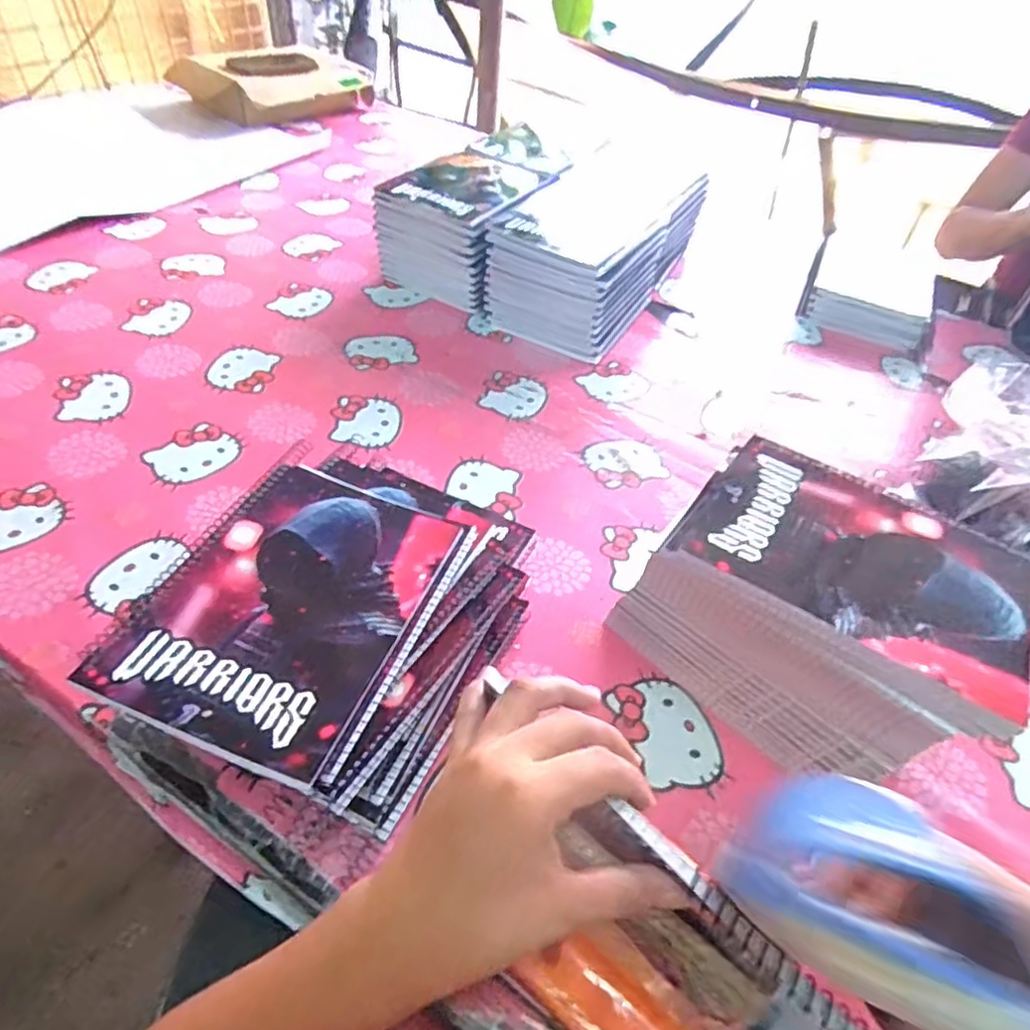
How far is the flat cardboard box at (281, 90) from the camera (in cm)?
128.1
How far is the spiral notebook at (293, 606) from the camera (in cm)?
40.5
